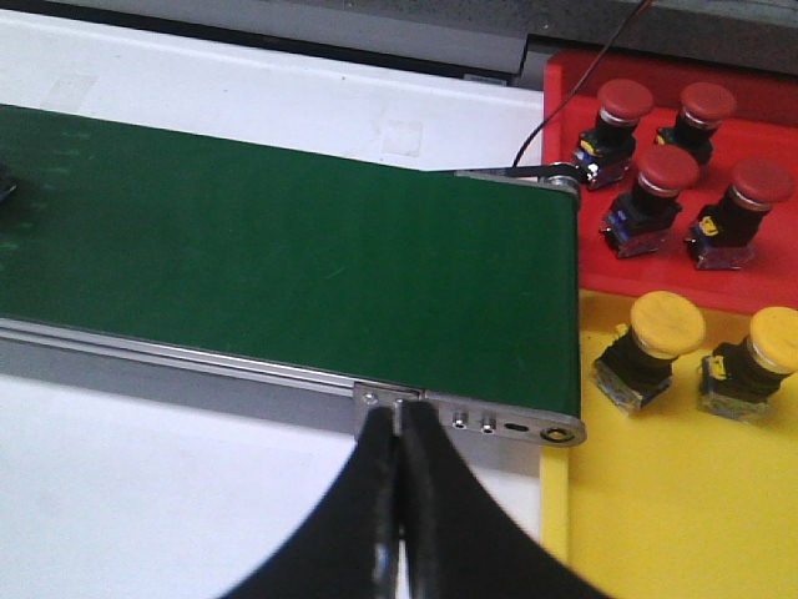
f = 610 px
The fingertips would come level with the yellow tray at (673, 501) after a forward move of 172 mm.
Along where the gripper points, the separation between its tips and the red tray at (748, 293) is 289 mm.
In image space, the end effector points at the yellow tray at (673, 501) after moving down.
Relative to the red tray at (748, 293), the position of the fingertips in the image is lower.
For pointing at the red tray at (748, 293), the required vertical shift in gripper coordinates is down.
